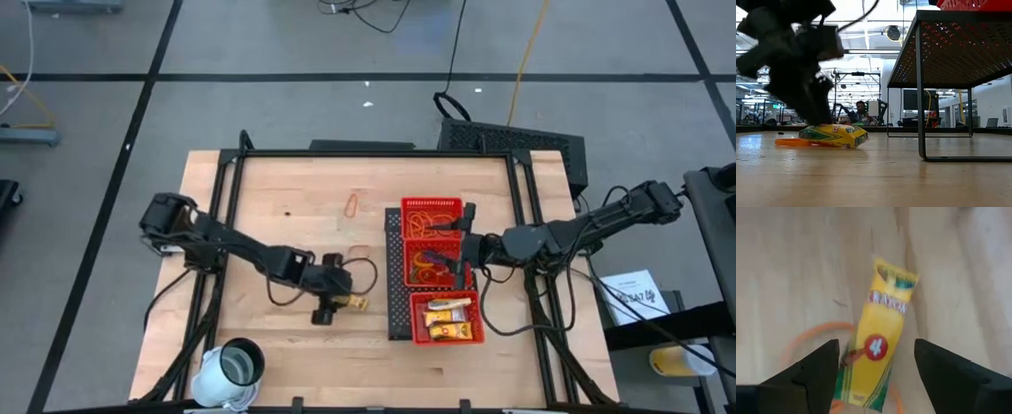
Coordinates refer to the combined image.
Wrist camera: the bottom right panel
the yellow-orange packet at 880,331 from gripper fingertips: 0.008 metres
